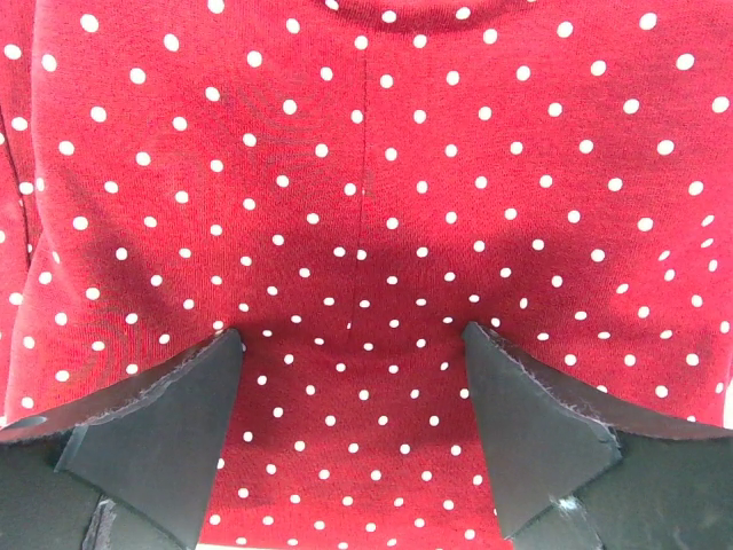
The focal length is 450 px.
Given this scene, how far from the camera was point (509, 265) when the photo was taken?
0.464 ft

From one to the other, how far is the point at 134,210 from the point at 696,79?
167mm

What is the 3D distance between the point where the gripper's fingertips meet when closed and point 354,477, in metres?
0.049

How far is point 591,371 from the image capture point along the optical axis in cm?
15.3

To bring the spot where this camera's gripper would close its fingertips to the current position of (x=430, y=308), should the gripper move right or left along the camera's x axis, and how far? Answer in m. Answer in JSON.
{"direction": "right", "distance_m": 0.025}

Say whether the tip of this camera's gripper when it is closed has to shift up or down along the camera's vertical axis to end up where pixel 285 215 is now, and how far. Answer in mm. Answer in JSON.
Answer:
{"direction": "up", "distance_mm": 37}

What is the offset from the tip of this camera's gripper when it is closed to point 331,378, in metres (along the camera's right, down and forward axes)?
(-0.007, 0.014, 0.001)

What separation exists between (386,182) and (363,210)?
10 millimetres

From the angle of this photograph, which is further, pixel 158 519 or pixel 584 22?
pixel 584 22

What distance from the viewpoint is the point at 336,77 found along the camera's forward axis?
4.94 inches

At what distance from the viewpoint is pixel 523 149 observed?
5.23 inches

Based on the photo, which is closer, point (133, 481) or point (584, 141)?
point (133, 481)

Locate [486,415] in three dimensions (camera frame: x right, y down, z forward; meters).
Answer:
(0.032, 0.038, 0.124)

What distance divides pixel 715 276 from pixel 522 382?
0.099 metres

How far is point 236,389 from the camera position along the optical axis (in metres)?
0.141

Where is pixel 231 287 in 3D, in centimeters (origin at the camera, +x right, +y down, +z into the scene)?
(-4.2, 0.3, 13.9)

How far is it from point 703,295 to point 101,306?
193 millimetres

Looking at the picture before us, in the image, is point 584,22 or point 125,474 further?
point 584,22

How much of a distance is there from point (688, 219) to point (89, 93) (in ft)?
0.589

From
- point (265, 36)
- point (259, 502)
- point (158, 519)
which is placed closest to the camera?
point (158, 519)

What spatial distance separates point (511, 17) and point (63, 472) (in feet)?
0.467

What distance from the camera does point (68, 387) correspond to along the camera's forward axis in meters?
0.140

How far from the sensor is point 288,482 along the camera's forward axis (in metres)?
0.153

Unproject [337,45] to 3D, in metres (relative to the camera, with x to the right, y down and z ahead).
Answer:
(-0.009, -0.064, 0.123)

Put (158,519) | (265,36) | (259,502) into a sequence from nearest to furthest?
(158,519) < (265,36) < (259,502)

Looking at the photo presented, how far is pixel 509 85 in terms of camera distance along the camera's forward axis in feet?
0.422

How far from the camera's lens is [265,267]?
0.137 m
